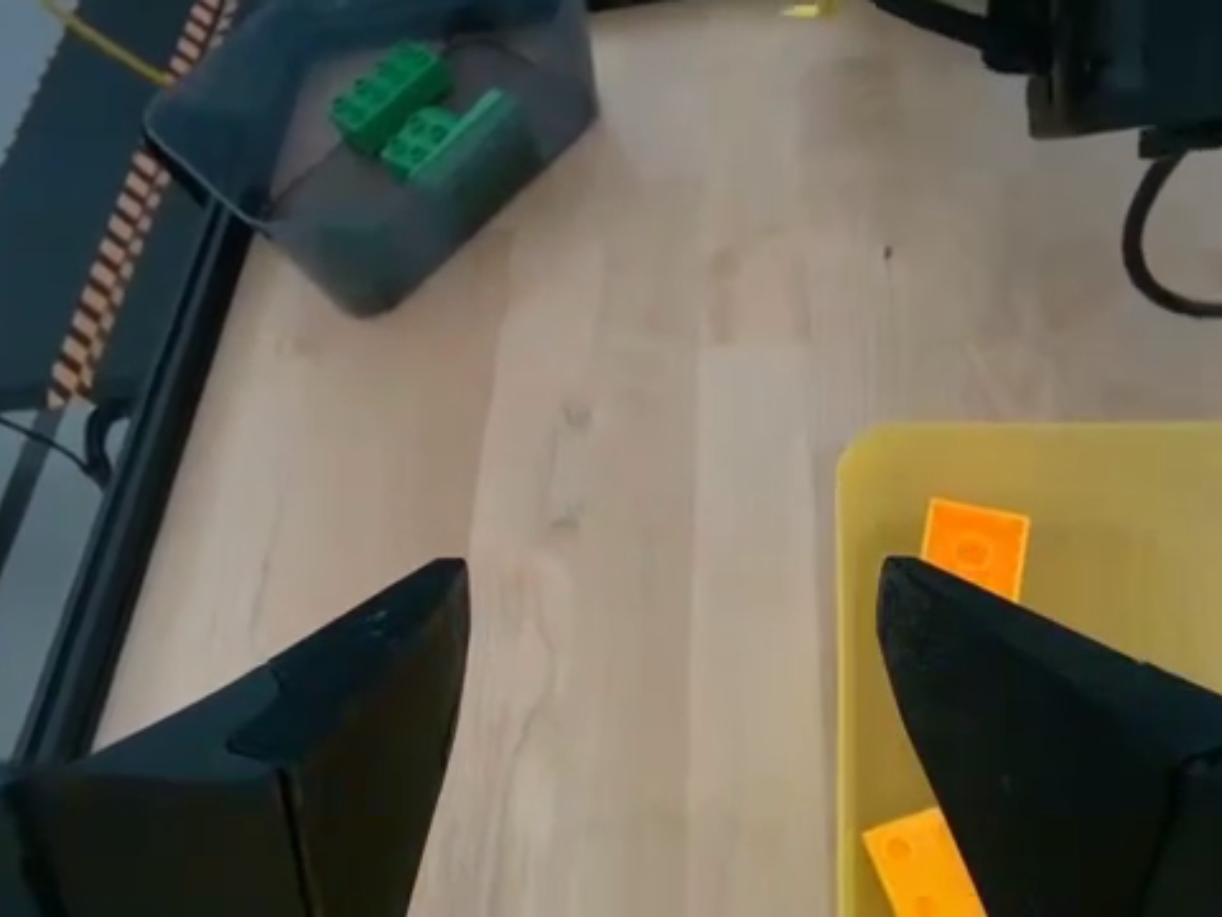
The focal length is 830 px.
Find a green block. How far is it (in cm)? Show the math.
Position in the image: (400, 87)
Edge pixels: (342, 136), (437, 55)
Apparent size = √((437 − 342)² + (136 − 55)²) = 125 px
Physical size ≈ 6.6 cm
Distance from the camera = focal length × physical size ÷ apparent size = 830 × 6.6 ÷ 125 = 43.8 cm
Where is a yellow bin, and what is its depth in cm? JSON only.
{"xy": [1182, 561], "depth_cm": 27.1}
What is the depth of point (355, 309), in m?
0.398
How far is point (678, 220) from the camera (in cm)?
38.5
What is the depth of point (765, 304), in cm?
35.5
